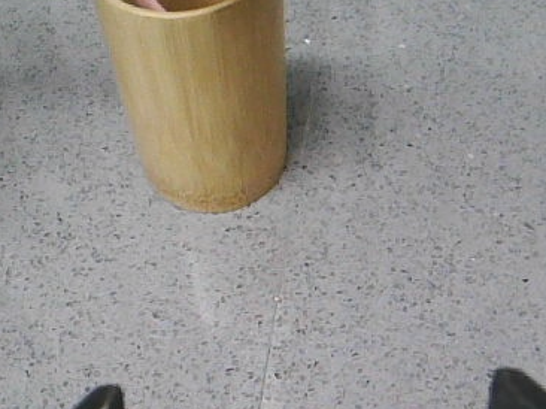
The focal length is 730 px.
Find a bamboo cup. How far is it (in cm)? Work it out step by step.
Pixel: (199, 66)
Edges: (112, 54), (283, 48)
Apparent size = sqrt((283 - 112)^2 + (54 - 48)^2) = 171 px
Physical size ≈ 7.4 cm
Depth = focal length * physical size / apparent size = 730 * 7.4 / 171 = 31.6 cm
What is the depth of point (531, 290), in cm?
35.8
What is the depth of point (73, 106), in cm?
42.4
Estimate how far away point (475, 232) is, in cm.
37.8
